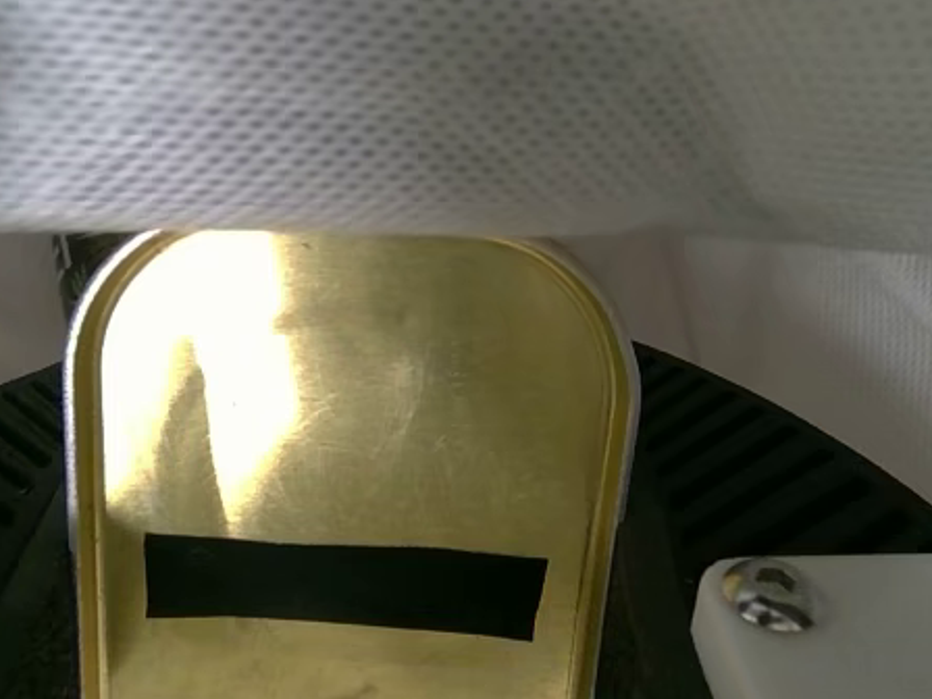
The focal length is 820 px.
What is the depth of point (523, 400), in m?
0.082
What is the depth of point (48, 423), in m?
0.094
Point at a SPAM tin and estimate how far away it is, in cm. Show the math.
Location: (358, 450)
Endpoints: (71, 515), (616, 515)
Size in the image = 616 - 71 = 545 px
Actual size ≈ 5.5 cm
Depth = focal length * actual size / size in the image = 820 * 5.5 / 545 = 8.3 cm
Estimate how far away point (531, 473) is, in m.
0.083
